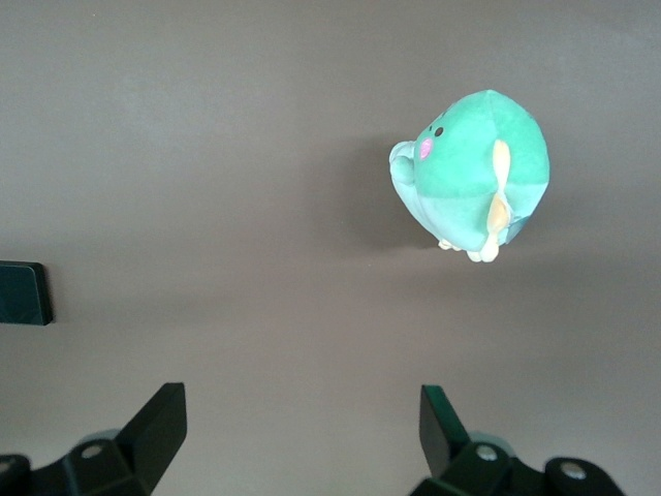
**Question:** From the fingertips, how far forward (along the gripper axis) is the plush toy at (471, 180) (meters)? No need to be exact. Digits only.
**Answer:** 0.14

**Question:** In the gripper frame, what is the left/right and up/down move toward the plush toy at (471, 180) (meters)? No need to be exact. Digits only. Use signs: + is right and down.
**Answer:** +0.11, -0.09

